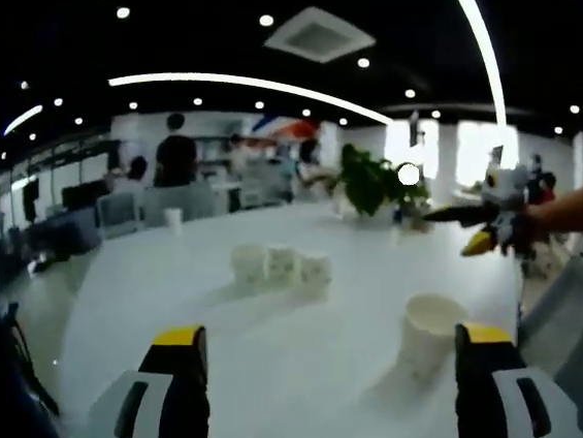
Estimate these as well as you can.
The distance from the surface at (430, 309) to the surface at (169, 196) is 132 cm.
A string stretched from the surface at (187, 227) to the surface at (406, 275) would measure 87 cm.
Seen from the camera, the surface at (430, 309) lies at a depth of 19 cm.
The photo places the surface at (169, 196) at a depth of 115 cm.
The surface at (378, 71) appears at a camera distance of 312 cm.
